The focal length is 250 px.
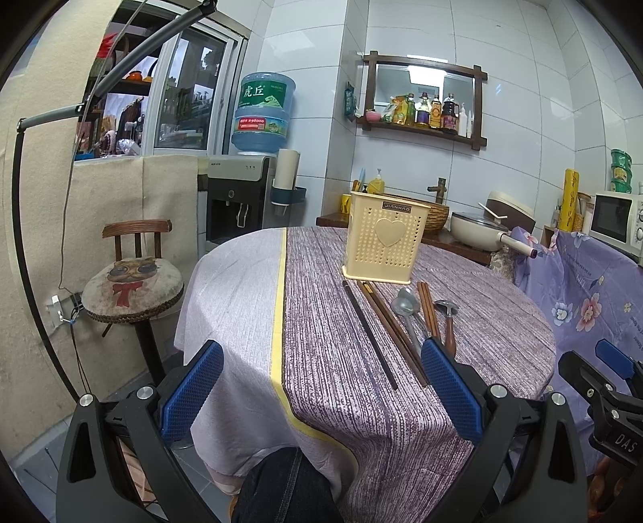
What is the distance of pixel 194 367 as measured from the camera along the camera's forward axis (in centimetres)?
8.4

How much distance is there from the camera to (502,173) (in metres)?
1.068

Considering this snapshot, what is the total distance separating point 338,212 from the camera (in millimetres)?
1303

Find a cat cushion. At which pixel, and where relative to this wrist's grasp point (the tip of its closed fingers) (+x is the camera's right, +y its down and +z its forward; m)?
[133, 294], offset (-0.455, 0.023, 0.333)

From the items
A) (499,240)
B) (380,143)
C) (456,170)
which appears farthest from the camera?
(380,143)

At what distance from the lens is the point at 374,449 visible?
0.575ft

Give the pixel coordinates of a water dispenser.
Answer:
(245, 193)

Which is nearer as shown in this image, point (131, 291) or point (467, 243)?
point (131, 291)

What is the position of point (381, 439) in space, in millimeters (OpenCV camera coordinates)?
(50, 144, 170)

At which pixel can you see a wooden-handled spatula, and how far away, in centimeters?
[448,322], 32.8 centimeters

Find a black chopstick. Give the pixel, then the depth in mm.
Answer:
(370, 336), 286 mm

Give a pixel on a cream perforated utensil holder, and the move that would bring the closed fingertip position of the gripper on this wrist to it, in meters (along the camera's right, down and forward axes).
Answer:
(386, 237), offset (0.113, -0.091, 0.292)

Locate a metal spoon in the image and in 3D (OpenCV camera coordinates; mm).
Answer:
[406,312], at (122, 61, 340)

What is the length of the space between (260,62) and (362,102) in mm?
663

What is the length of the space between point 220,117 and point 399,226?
1.105 m

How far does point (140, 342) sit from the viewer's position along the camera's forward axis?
1.908 ft

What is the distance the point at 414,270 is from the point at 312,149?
82.4cm

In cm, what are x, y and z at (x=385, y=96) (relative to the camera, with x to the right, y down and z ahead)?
(38.4, -105.3, 119.0)

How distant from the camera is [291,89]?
0.905 m

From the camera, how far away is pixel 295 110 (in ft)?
3.388

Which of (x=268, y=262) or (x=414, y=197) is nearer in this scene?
(x=268, y=262)

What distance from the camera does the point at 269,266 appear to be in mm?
457

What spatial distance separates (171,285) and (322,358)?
503 millimetres
